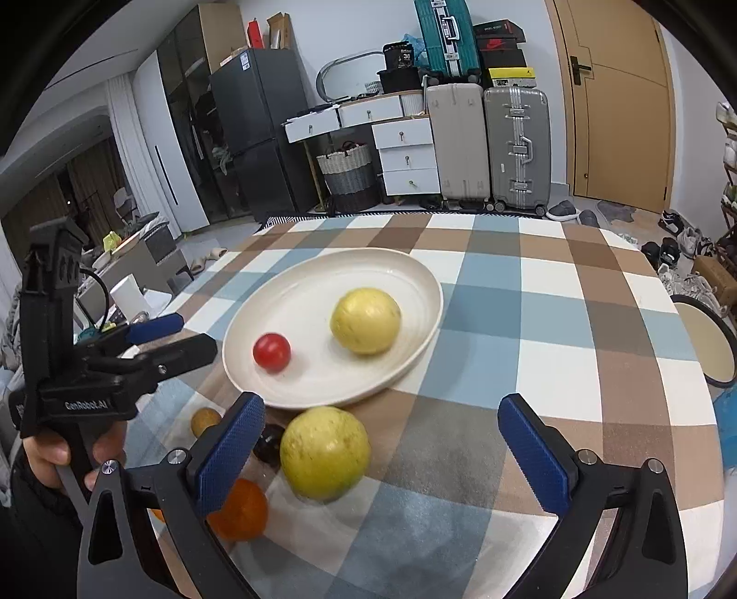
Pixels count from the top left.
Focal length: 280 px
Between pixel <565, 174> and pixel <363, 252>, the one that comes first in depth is pixel <363, 252>.
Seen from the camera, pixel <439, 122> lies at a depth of 1374 mm.
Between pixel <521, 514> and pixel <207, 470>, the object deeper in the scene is pixel <521, 514>.
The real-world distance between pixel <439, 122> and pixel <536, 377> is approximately 1712 mm.
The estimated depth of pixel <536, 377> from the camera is 190 mm.
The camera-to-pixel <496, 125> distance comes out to 1225 mm.
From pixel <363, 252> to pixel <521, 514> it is 303 mm.
